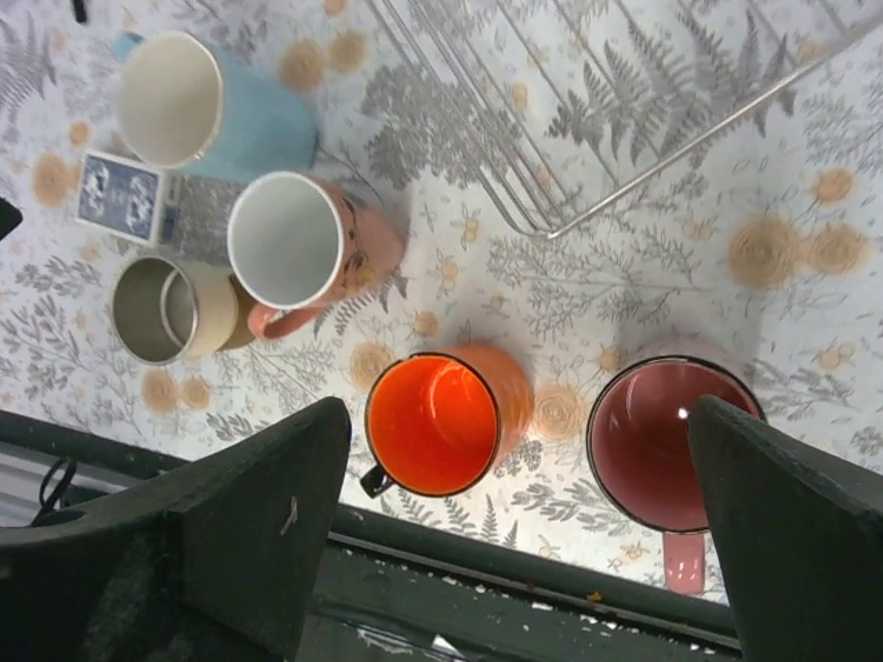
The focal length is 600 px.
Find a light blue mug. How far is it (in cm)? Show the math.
Location: (237, 137)
Edges: (201, 176), (222, 51)
Size in pixels = sqrt((222 - 201)**2 + (176 - 51)**2) = 127 px
True size ~ 7.6 cm
Distance = focal length * true size / size in pixels = 600 * 7.6 / 127 = 35.9 cm
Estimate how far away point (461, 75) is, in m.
0.42
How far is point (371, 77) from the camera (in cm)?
44.1
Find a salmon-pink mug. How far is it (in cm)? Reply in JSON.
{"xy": [643, 493], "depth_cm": 31.8}
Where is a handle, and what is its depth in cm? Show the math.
Location: (685, 550)
Edges: (685, 534), (685, 593)
Size in pixels = 593 - 534 = 59 px
True size ~ 3.1 cm
Distance = focal length * true size / size in pixels = 600 * 3.1 / 59 = 31.5 cm
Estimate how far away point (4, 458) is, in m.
0.58
